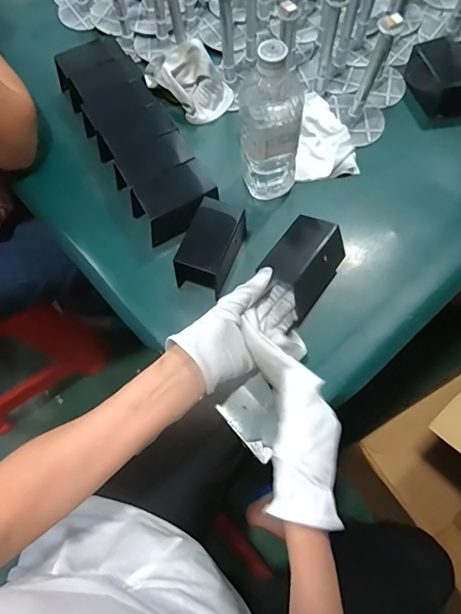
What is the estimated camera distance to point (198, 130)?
0.625 meters

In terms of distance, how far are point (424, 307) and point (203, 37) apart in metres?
0.566

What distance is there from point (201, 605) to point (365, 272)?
42.3 centimetres

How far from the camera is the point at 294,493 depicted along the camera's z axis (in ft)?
1.152

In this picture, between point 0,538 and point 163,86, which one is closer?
point 0,538

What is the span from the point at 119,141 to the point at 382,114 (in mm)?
387

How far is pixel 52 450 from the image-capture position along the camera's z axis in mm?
389

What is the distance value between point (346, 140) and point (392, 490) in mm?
626

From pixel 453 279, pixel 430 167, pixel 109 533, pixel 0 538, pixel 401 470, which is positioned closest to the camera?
pixel 0 538

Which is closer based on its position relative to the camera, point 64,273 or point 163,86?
point 163,86

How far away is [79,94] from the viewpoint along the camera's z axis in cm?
58.3

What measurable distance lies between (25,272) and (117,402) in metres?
0.390

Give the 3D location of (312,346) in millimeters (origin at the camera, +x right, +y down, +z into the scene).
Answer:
(98, 47, 490)

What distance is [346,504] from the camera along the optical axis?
1072 millimetres

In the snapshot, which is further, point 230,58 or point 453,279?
point 230,58

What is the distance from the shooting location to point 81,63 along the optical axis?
607 millimetres

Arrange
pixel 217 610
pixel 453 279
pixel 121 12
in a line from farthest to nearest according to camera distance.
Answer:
pixel 121 12, pixel 453 279, pixel 217 610

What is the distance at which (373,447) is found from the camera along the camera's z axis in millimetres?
809

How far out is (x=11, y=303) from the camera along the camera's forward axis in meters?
0.709

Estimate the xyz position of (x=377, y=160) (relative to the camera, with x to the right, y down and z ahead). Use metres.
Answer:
(0.210, -0.210, 0.587)

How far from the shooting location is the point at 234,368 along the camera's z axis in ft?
1.409

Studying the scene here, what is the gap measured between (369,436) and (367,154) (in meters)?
0.538

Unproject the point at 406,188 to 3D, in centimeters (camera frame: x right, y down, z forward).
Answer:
(24.5, -16.6, 57.2)
